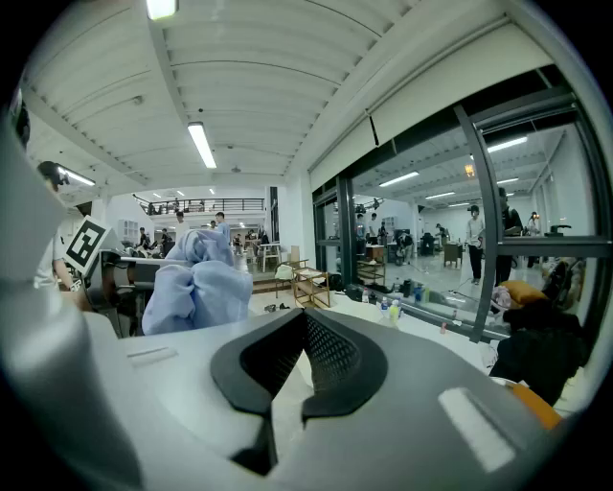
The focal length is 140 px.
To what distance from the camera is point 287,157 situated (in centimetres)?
279.5

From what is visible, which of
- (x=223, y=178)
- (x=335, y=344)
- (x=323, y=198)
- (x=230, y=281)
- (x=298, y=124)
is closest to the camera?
(x=335, y=344)

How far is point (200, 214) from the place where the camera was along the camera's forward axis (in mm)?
4253

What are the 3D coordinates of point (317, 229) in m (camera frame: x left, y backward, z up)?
(-0.259, -2.881, 0.243)

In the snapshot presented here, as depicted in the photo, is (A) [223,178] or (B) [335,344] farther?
(A) [223,178]

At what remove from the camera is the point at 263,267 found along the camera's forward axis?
12.380 ft

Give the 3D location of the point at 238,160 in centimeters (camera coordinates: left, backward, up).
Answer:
(140.8, -266.4, 171.5)

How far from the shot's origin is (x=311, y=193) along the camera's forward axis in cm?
285.1

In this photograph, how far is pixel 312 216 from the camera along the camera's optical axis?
286.5cm

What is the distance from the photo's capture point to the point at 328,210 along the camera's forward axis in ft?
9.03

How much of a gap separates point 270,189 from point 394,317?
454.6 centimetres

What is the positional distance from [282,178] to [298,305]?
3.15 meters

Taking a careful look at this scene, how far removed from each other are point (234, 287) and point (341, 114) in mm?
1997

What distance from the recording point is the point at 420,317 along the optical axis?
3.323 feet

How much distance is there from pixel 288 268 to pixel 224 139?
259.4cm

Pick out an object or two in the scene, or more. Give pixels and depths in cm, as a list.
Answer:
- cloth (196, 283): 13.6 cm

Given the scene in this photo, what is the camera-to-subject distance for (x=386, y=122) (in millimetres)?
1058

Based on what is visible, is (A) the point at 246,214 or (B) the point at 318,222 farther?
(A) the point at 246,214
